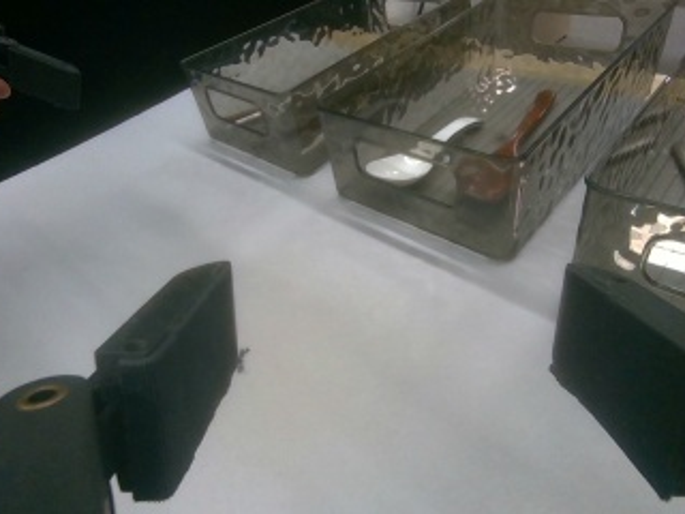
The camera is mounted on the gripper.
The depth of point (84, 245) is 15.1 in.
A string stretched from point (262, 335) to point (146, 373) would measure 8.9 in.
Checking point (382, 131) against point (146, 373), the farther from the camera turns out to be point (382, 131).
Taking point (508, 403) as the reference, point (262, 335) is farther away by 2.3 in.
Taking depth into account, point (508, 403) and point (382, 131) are 6.7 in apart.
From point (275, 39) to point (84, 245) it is 11.2 in.
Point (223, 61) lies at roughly 18.2 in from the camera.
